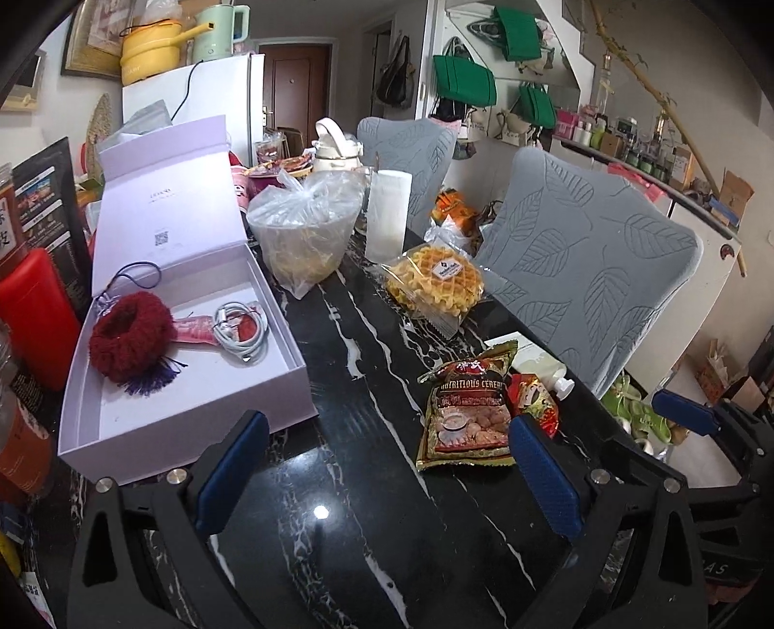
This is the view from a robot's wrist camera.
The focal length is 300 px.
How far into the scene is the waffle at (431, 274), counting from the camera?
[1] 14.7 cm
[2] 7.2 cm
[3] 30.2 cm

3

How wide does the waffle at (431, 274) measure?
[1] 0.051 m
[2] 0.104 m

2

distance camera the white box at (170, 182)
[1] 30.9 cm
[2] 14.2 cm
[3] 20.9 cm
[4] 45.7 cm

1

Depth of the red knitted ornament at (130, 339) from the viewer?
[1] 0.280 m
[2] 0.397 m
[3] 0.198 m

3

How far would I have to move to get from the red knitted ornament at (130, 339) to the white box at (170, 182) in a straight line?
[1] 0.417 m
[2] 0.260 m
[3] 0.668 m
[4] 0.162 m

2

